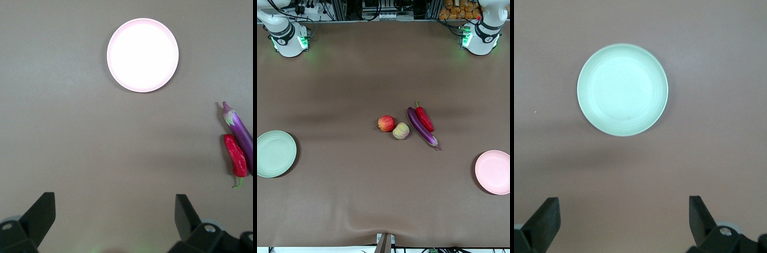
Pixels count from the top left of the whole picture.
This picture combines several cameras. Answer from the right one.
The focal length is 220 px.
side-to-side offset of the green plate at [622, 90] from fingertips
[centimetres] 2.9 cm to the left, more or less.
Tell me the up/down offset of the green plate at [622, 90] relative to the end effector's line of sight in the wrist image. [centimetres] Target offset 9.3 cm up.
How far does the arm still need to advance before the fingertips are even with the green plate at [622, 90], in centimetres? Approximately 41.1 cm.
